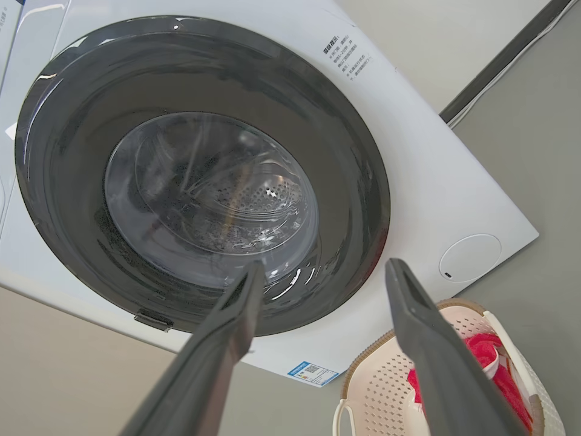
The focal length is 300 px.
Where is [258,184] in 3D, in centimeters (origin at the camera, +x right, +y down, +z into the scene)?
(-4.7, -5.0, 44.7)

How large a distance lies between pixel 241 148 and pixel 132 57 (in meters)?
0.15

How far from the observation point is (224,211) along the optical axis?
48.0cm

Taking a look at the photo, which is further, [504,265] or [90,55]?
[504,265]

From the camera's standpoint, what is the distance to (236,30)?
0.28 metres

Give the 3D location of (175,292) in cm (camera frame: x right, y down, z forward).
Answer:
(-19.4, 12.7, 52.9)

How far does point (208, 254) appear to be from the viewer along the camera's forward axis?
1.727 ft

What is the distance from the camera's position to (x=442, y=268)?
48.7cm

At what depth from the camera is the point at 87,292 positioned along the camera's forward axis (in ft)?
1.76

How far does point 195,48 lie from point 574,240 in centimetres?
59.0

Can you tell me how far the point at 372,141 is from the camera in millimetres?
327

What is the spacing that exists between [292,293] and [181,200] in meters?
0.23

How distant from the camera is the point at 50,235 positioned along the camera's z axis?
42.3cm

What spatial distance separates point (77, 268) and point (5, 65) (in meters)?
0.27

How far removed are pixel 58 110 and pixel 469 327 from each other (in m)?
0.58

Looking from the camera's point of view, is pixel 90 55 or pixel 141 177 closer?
pixel 90 55

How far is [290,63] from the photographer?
291mm

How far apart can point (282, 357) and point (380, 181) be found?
0.48 m

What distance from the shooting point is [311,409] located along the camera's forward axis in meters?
0.76

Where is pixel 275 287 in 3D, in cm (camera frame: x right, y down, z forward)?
(-2.4, 11.9, 51.7)
